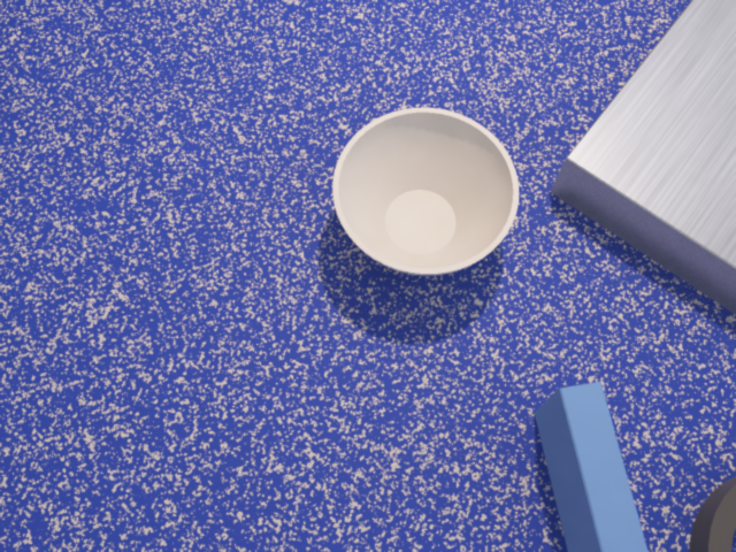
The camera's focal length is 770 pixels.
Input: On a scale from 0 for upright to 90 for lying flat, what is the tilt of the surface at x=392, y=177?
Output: 38 deg
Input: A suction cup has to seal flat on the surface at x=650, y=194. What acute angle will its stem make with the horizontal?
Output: 90 deg
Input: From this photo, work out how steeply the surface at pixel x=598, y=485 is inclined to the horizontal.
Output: 0 deg
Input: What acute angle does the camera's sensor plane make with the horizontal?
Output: 21 deg
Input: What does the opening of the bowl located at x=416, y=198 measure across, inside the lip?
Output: 3.7 inches
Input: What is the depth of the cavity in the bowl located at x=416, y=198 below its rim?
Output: 1.7 inches
